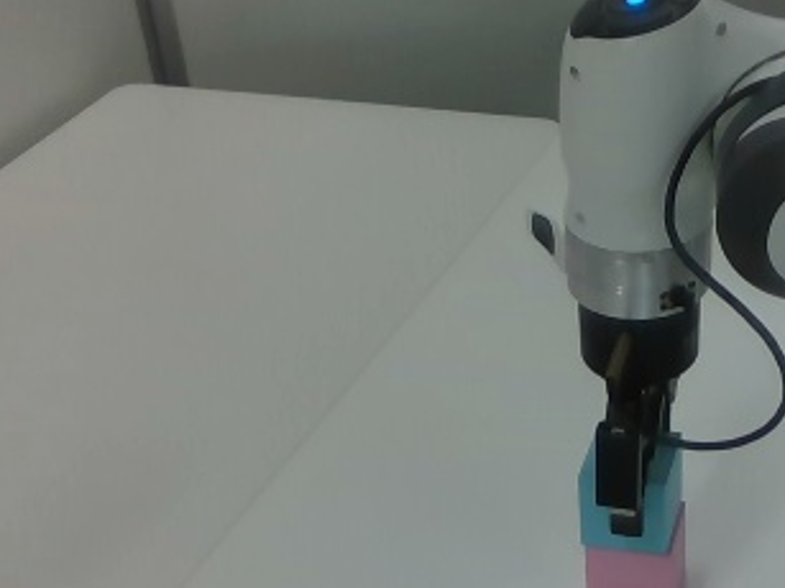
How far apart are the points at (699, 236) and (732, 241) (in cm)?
9.2
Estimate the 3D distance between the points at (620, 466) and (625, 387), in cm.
4.8
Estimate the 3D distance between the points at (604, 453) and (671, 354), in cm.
7.2
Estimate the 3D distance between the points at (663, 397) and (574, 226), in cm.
13.9
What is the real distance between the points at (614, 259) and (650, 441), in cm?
14.2
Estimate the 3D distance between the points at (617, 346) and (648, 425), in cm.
6.9
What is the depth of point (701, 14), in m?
0.813
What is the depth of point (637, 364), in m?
0.939
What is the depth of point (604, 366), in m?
0.949
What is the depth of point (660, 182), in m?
0.850
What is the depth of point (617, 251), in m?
0.880
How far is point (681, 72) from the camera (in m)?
0.816
